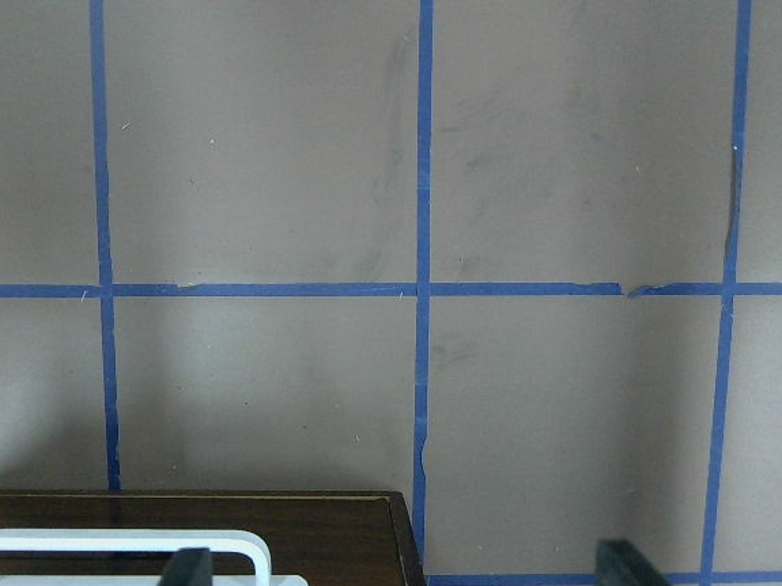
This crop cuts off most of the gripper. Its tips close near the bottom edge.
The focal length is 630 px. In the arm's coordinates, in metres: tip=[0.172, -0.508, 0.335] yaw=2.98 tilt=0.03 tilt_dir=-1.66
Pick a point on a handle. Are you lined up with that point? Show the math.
Handle: at (120, 541)
Where the gripper would land: (370, 372)
Error right in the picture ≈ -0.143 m
Error up in the picture ≈ -0.072 m
Picture right, in the arm's axes = (cos(yaw), sin(yaw)) = (cos(2.98), sin(2.98)) = (-0.987, 0.161)
Picture up, in the arm's axes = (-sin(yaw), cos(yaw)) = (-0.161, -0.987)
Move = error right × picture right + error up × picture up = -0.143 × (-0.987, 0.161) + (-0.072) × (-0.161, -0.987) = (0.153, 0.048) m
Goal = tip + move = (0.172, -0.508) + (0.153, 0.048) = (0.325, -0.460) m
Distance to move = √(0.153² + 0.048²) = 0.160 m
Lined up (within 0.02 m)? 0.160 ≥ 0.02, so no
